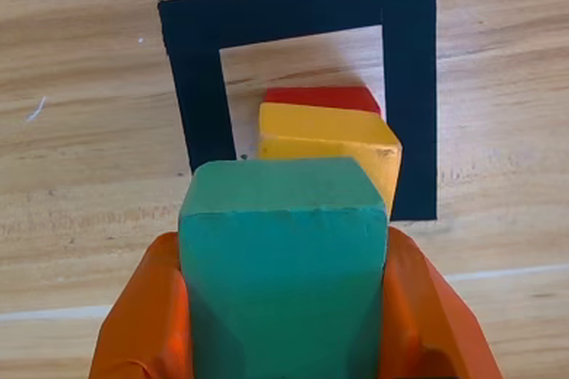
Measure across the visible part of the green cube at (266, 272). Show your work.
True span ≈ 4.2 cm
Edge pixels: (183, 274), (383, 270)
Span in the image = √((383 - 183)² + (274 - 270)²) = 200 px
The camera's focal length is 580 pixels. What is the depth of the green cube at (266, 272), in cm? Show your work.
Depth = focal length · true span / span in the image = 580 · 4.2 / 200 = 12.2 cm
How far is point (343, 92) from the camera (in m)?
0.218
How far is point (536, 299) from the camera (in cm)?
25.6
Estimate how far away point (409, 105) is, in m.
0.226
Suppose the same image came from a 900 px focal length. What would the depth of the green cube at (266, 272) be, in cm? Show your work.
Depth = focal length · true span / span in the image = 900 · 4.2 / 200 = 18.9 cm
